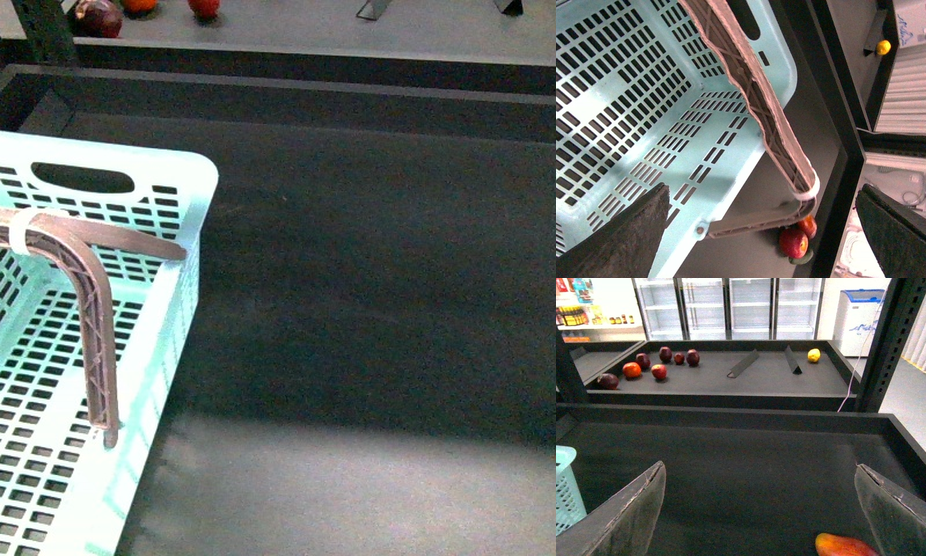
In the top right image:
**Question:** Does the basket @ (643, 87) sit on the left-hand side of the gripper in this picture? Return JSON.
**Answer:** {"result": true}

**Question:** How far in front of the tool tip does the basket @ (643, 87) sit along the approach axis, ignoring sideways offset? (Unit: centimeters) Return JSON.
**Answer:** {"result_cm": 29.9}

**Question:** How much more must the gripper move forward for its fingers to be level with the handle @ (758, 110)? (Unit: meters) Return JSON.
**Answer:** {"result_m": 0.045}

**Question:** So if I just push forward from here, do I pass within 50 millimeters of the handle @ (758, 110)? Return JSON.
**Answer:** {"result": true}

